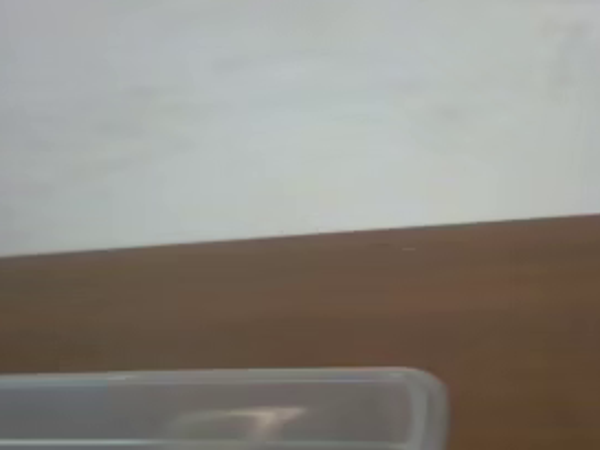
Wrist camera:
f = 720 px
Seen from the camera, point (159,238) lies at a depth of 28.1 inches.
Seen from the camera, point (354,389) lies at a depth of 10.5 inches.
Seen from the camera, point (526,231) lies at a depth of 22.9 inches.
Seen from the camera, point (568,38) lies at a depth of 21.3 inches.
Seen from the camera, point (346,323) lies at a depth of 19.9 inches.
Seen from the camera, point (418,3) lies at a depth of 22.2 inches.
